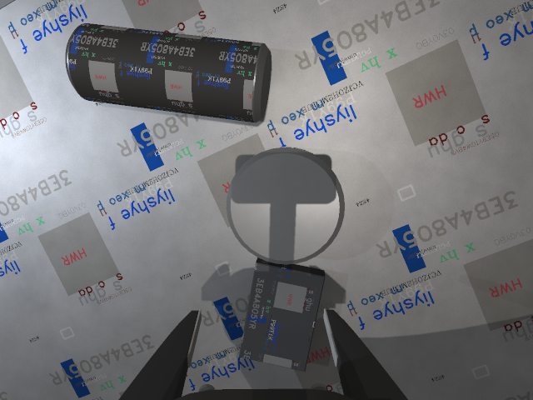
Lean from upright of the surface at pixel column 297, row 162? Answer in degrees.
90°
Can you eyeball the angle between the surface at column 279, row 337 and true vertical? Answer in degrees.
90°
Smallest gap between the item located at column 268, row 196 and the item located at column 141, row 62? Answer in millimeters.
21 millimetres
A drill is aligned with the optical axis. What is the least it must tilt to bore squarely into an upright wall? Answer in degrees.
80°
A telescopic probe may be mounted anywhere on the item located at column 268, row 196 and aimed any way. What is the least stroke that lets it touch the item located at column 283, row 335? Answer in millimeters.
7 millimetres
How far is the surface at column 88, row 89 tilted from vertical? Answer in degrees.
41°
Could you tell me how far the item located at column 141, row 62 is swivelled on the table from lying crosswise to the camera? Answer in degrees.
8°
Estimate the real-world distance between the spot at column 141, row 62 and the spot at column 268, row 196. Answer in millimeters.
121 millimetres
